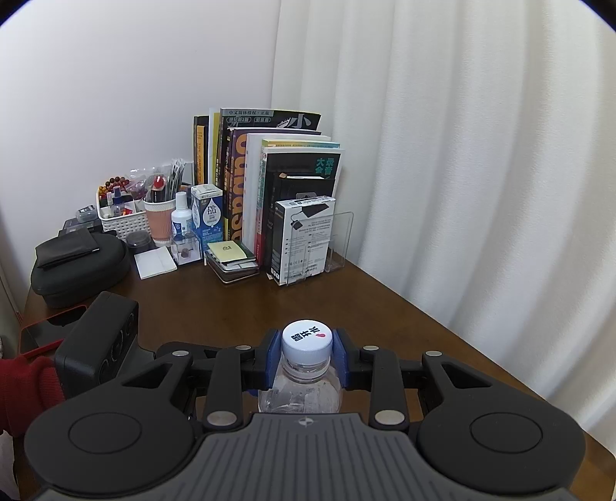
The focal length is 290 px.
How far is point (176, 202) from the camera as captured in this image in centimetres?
52.2

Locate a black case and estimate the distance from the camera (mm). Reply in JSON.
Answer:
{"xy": [77, 265], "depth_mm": 380}

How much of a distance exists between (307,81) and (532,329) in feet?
2.279

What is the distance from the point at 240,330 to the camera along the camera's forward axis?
1.335 ft

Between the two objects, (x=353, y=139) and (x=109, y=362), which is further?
(x=353, y=139)

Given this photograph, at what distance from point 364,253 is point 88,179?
0.704m

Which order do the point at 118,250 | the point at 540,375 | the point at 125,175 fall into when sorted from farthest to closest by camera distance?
the point at 125,175 > the point at 118,250 > the point at 540,375

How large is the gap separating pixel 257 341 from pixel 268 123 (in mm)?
391

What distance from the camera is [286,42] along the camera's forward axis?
0.598 meters

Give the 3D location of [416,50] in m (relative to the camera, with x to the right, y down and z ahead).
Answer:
(0.182, -0.372, 0.361)

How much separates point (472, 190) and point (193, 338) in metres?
0.477

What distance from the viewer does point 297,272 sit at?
51.0cm

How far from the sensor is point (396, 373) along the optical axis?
7.9cm

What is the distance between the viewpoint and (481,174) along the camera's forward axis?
37.1cm

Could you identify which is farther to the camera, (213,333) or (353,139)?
(353,139)

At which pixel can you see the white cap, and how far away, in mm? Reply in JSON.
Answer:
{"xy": [307, 341], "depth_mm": 131}

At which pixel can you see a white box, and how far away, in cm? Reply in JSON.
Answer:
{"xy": [304, 238], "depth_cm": 47.8}

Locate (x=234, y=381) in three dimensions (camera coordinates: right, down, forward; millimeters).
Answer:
(-21, 31, 74)

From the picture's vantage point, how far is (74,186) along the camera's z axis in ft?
1.734

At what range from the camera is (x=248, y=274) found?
519 mm
